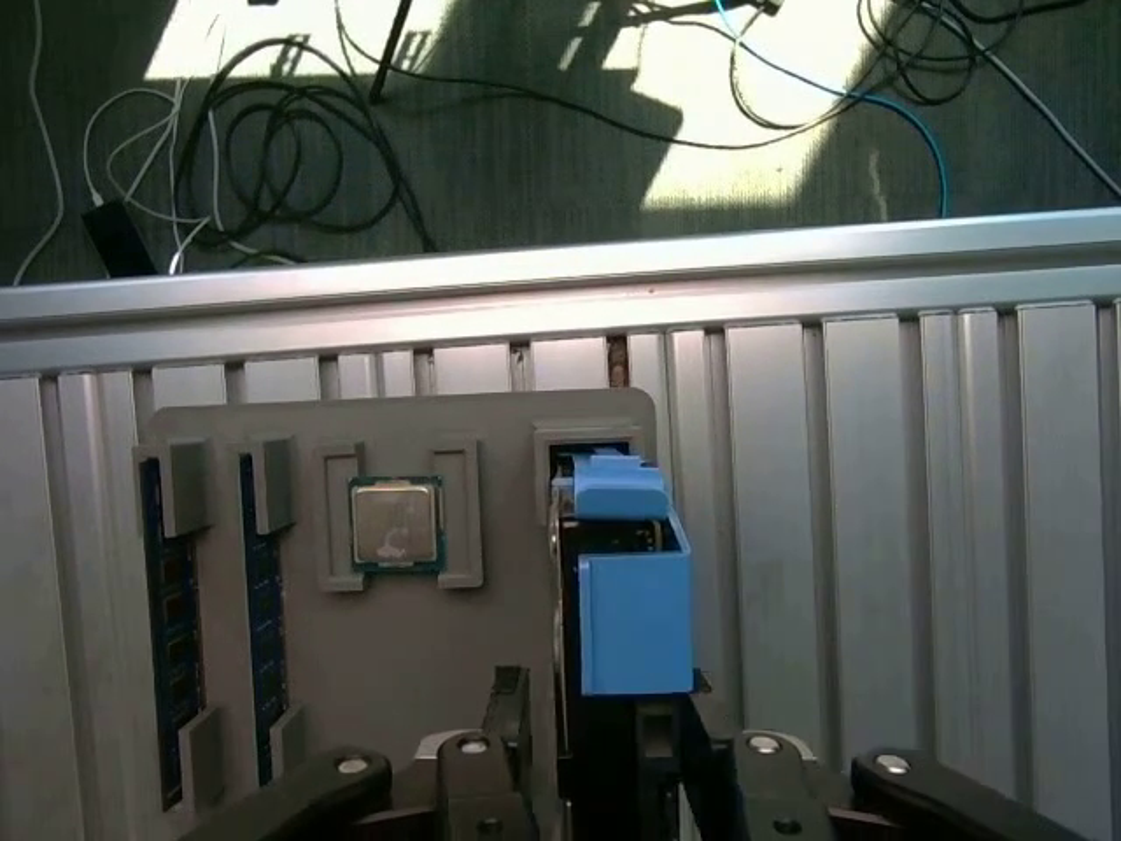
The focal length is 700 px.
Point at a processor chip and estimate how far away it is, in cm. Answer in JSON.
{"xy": [394, 512], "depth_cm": 26.8}
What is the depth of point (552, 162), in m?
1.100
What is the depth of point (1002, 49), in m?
1.069
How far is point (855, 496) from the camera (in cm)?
28.5
